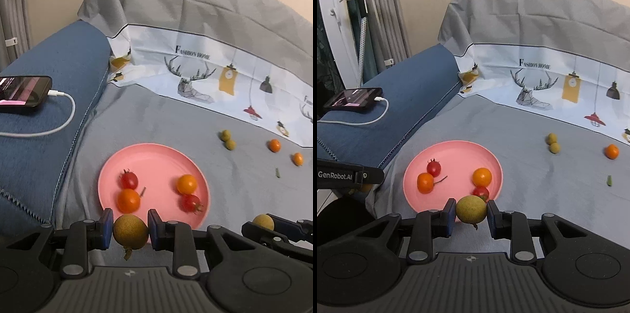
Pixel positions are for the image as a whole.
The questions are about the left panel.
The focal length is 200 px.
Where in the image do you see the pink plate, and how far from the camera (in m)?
(158, 159), 0.387 m

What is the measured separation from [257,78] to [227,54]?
154 millimetres

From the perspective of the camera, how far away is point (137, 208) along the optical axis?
30.1 cm

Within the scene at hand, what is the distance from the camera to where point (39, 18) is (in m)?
0.629

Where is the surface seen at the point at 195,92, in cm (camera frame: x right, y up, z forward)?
(13.0, 20.6, 60.0)

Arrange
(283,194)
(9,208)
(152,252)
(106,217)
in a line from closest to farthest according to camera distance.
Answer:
(106,217) < (9,208) < (152,252) < (283,194)

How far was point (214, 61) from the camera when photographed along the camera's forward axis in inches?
23.85

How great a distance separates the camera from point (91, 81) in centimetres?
39.7

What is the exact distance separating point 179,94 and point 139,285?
0.578 metres

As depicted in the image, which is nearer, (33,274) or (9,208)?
(33,274)

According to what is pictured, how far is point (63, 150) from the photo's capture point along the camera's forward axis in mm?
287

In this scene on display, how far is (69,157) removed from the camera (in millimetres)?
317

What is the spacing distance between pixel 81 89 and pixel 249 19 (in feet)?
2.036

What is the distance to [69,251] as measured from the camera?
2.62 inches

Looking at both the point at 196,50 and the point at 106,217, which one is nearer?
the point at 106,217

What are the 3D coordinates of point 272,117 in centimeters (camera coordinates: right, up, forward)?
(44.1, 14.9, 62.9)

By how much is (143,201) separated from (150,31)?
0.535 metres

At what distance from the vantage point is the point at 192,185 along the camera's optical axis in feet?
1.116
